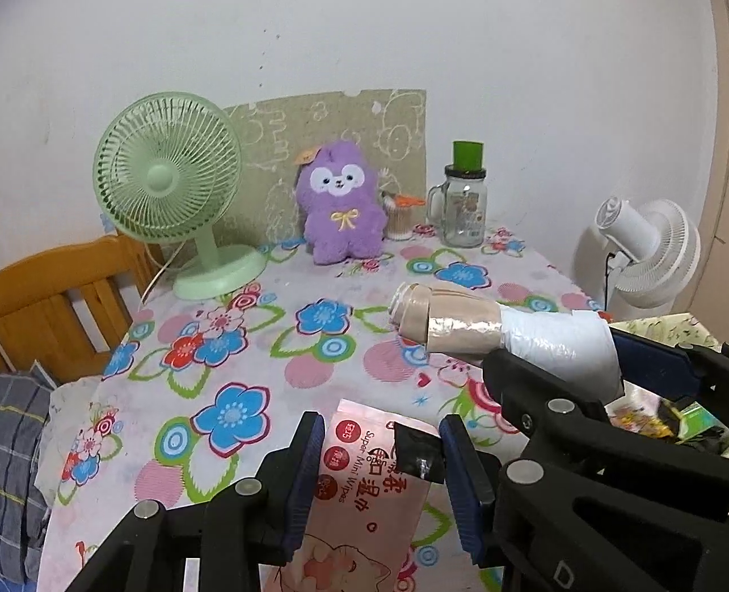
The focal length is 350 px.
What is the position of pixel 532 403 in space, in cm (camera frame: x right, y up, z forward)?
(4.7, -2.9, 8.6)

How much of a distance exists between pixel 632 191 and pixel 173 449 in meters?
1.14

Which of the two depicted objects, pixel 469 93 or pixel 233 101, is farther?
pixel 469 93

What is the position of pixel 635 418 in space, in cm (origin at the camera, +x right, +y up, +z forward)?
(18.3, -7.8, 17.2)

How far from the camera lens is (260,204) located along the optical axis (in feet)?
2.11

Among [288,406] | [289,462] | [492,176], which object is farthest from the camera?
[492,176]

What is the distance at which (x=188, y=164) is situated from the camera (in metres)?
0.38

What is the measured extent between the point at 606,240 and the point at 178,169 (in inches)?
39.97

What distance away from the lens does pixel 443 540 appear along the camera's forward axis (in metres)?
0.20

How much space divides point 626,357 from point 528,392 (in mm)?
55

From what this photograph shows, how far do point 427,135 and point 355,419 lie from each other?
0.64m

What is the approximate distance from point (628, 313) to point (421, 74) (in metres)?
1.06

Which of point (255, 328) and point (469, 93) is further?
point (469, 93)

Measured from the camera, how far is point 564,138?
65.4 centimetres

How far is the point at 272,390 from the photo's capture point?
339mm

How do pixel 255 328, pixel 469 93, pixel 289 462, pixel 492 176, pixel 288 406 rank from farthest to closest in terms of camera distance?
pixel 492 176 → pixel 469 93 → pixel 255 328 → pixel 288 406 → pixel 289 462

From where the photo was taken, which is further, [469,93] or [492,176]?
[492,176]

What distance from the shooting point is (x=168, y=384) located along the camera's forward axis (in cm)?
35.3

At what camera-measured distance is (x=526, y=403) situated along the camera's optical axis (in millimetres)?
87

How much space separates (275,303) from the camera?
48.3 centimetres

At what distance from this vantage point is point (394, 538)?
0.09 m

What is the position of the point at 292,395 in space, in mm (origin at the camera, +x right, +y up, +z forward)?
(-72, -98, 332)

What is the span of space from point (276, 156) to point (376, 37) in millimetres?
294
